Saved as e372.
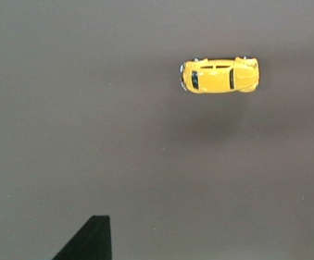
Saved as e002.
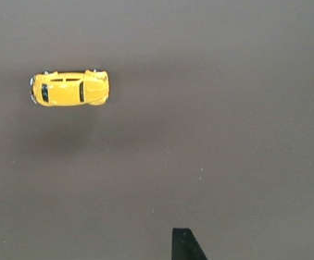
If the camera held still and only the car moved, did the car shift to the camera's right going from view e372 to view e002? No.
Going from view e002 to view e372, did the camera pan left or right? Left.
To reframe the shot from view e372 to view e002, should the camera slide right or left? Right.
